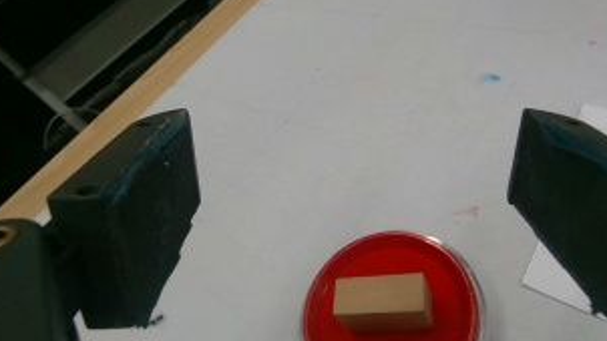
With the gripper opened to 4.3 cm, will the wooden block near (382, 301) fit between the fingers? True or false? True
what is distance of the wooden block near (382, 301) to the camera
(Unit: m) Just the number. 0.164
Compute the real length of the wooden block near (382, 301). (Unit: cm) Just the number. 3.7
